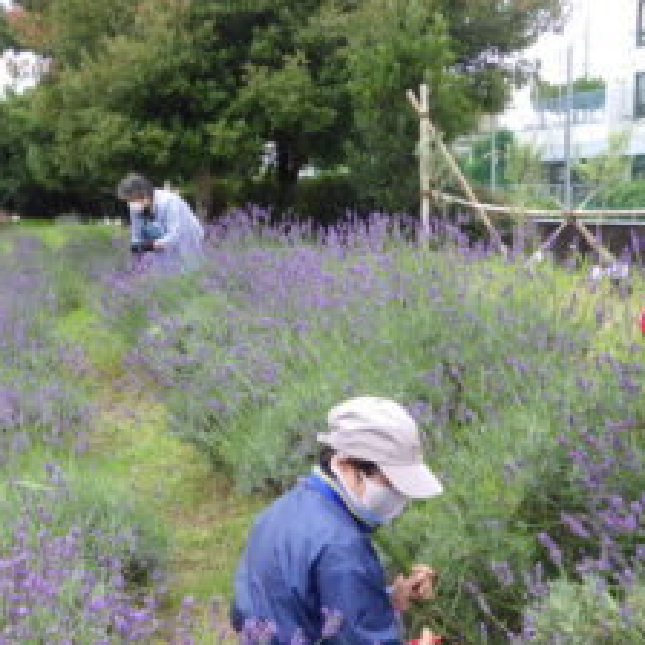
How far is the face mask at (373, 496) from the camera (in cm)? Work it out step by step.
Endpoints: (332, 467), (392, 521)
Real size ≈ 16.9 cm
Size in pixels = sqrt((392 - 332)^2 + (521 - 467)^2) = 81 px
Focal length ≈ 1120 px
Depth = focal length * real size / size in pixels = 1120 * 16.9 / 81 = 233.7 cm
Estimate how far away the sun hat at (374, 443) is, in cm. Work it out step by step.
Endpoints: (328, 412), (443, 486)
Real size ≈ 28.9 cm
Size in pixels = sqrt((443 - 328)^2 + (486 - 412)^2) = 137 px
Depth = focal length * real size / size in pixels = 1120 * 28.9 / 137 = 236.3 cm
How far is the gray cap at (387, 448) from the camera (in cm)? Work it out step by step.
Endpoints: (327, 413), (443, 488)
Real size ≈ 29.2 cm
Size in pixels = sqrt((443 - 327)^2 + (488 - 413)^2) = 138 px
Depth = focal length * real size / size in pixels = 1120 * 29.2 / 138 = 237.0 cm
